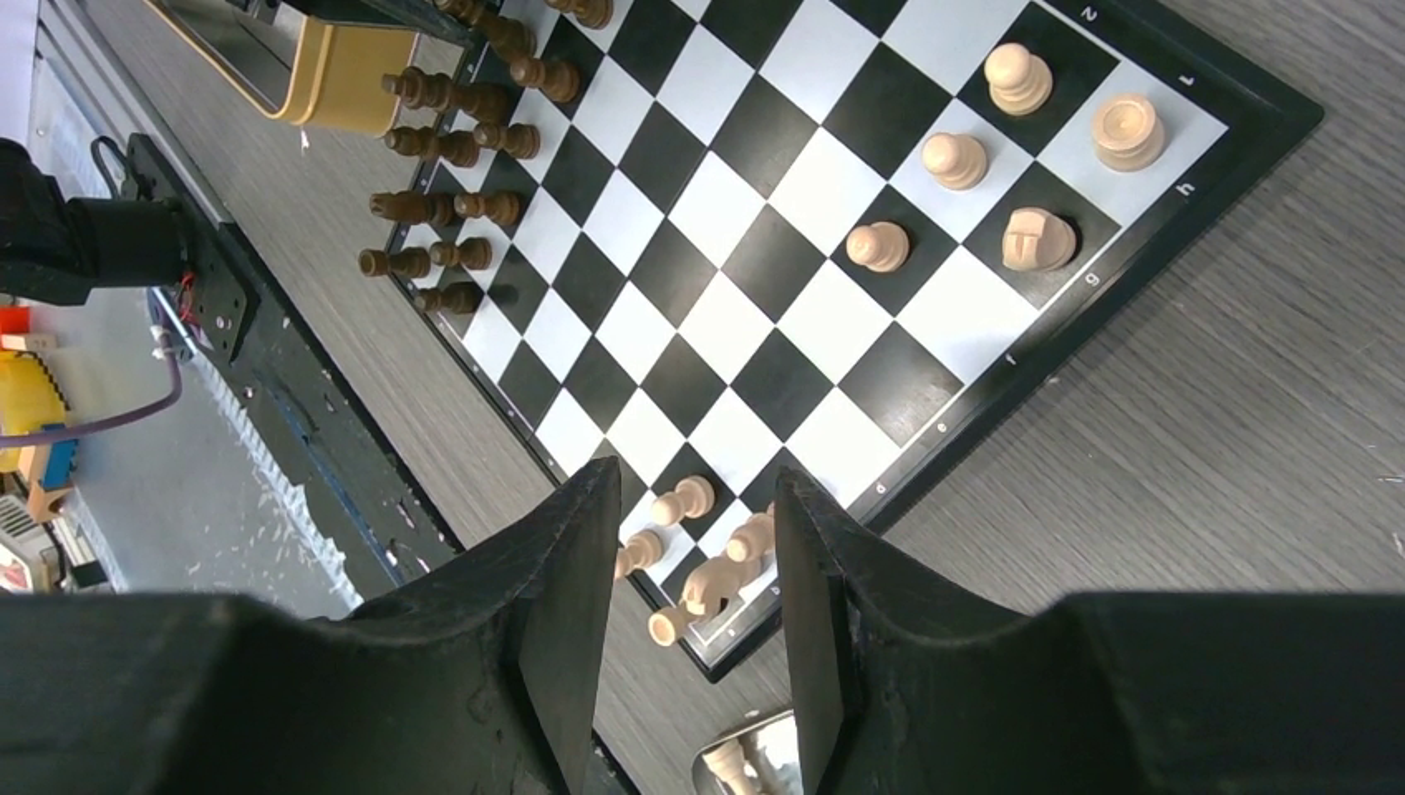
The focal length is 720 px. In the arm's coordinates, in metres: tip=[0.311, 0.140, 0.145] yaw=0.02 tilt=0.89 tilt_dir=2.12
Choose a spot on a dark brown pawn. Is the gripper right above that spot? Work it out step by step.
Dark brown pawn: pixel (554, 75)
Going straight down, the gripper lands at: (877, 407)
Gap right in the picture: about -0.136 m
Gap up in the picture: about 0.127 m
Picture right, in the arm's axes = (cos(yaw), sin(yaw)) = (cos(0.02), sin(0.02)) = (1.000, 0.020)
Picture up, in the arm's axes = (-sin(yaw), cos(yaw)) = (-0.020, 1.000)
Move = gap right * picture right + gap up * picture up = -0.136 * (1.000, 0.020) + 0.127 * (-0.020, 1.000) = (-0.139, 0.124) m
Goal = tip + move = (0.311, 0.140) + (-0.139, 0.124) = (0.172, 0.264) m
Length of the move = sqrt((-0.139)^2 + 0.124^2) = 0.186 m
Lined up (within 0.02 m)? 0.186 >= 0.02, so no
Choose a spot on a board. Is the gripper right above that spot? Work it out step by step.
Board: pixel (685, 343)
Going straight down, the gripper lands at: (877, 407)
Gap right in the picture: about -0.081 m
Gap up in the picture: about 0.019 m
Picture right, in the arm's axes = (cos(yaw), sin(yaw)) = (cos(0.02), sin(0.02)) = (1.000, 0.020)
Picture up, in the arm's axes = (-sin(yaw), cos(yaw)) = (-0.020, 1.000)
Move = gap right * picture right + gap up * picture up = -0.081 * (1.000, 0.020) + 0.019 * (-0.020, 1.000) = (-0.081, 0.017) m
Goal = tip + move = (0.311, 0.140) + (-0.081, 0.017) = (0.230, 0.157) m
Length of the move = sqrt((-0.081)^2 + 0.017^2) = 0.083 m
Lined up (within 0.02 m)? 0.083 >= 0.02, so no
